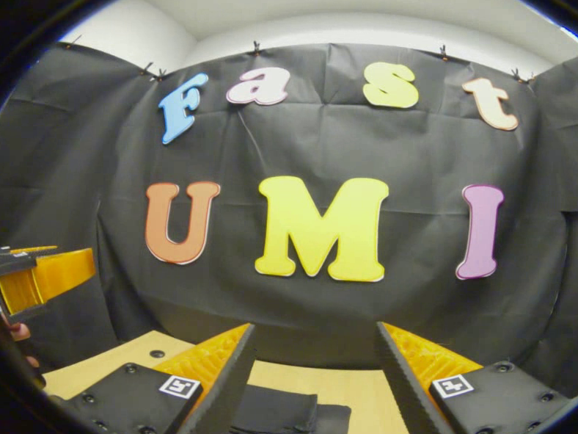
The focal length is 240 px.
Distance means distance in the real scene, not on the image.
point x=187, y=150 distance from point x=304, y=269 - 0.464 m
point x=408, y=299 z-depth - 0.415 m
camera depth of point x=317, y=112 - 0.519 m
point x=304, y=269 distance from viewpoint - 0.480 m
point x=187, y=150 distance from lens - 0.576 m
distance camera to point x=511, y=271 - 0.367 m
